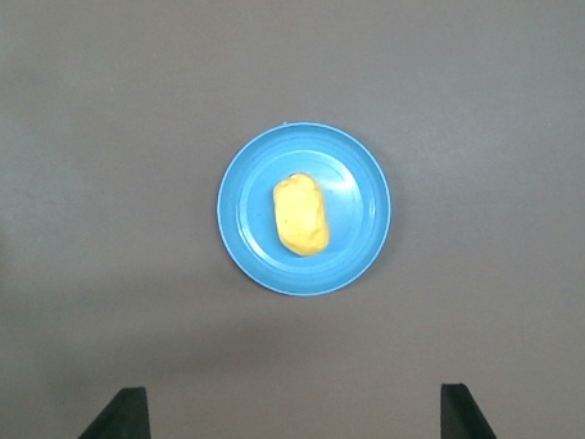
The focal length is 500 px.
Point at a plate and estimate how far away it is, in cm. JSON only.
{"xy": [317, 149], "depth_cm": 57.6}
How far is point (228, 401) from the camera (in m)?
0.590
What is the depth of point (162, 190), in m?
0.585
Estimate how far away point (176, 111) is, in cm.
58.3
